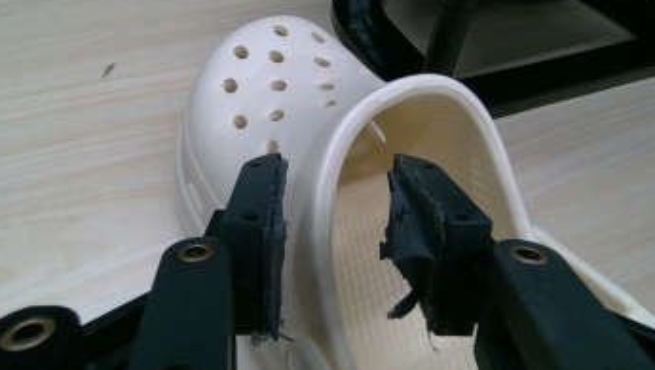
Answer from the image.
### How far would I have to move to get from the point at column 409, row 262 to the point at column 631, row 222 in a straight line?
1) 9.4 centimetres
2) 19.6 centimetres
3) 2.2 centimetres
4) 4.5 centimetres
2) 19.6 centimetres

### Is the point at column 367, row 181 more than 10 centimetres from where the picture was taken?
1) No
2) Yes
2) Yes

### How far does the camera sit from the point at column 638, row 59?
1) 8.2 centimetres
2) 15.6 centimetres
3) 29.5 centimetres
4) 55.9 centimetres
3) 29.5 centimetres

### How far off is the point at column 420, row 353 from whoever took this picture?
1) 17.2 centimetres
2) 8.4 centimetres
1) 17.2 centimetres

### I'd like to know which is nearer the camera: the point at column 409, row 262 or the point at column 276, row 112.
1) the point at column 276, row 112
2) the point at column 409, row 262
2) the point at column 409, row 262

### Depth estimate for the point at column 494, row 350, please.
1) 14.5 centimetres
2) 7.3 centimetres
2) 7.3 centimetres

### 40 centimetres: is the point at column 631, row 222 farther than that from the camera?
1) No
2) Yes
1) No

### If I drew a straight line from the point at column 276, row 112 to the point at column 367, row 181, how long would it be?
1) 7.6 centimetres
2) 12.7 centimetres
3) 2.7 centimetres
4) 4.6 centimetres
1) 7.6 centimetres

